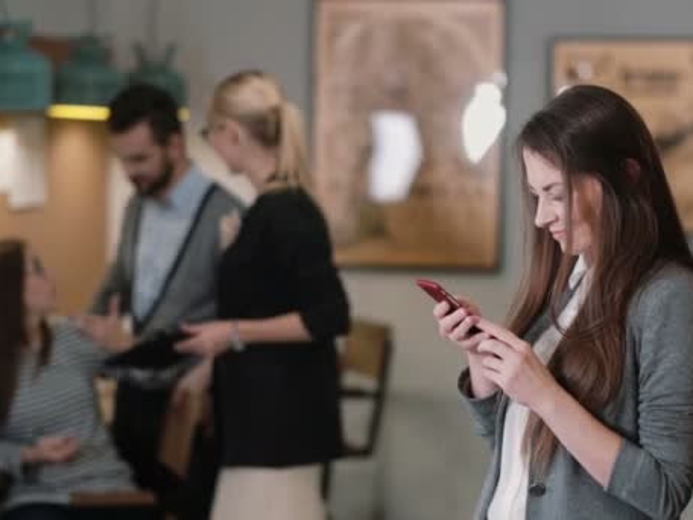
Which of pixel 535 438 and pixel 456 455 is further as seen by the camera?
pixel 456 455

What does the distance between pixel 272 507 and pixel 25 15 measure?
7.38 feet

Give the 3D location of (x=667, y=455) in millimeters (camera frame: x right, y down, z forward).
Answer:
(381, 231, 1812)

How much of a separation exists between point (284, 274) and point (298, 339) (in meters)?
0.15

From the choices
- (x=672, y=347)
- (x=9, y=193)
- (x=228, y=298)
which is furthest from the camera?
(x=9, y=193)

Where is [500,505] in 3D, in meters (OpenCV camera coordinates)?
(0.20, 0.31, 1.96)

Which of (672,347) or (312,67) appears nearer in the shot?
(672,347)

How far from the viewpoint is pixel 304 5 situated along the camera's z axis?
17.8ft

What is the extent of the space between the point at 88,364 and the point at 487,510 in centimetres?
198

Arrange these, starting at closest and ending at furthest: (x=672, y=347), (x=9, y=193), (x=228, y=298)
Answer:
(x=672, y=347) < (x=228, y=298) < (x=9, y=193)

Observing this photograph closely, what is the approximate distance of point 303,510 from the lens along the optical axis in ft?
11.2

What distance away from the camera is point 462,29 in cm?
536

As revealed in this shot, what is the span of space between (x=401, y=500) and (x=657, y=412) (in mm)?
3811

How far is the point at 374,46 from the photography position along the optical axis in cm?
541

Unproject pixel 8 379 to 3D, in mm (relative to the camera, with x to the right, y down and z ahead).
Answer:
(-803, 283, 3646)

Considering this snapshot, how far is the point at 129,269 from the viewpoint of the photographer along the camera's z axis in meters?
4.06

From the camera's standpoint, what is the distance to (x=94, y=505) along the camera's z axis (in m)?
3.60

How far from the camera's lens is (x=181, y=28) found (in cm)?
545

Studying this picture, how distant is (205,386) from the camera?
3.80 metres

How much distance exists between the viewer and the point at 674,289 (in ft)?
5.99

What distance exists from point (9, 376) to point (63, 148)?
1.67 metres

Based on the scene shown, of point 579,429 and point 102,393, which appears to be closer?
point 579,429

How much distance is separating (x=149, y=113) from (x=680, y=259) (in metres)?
2.15
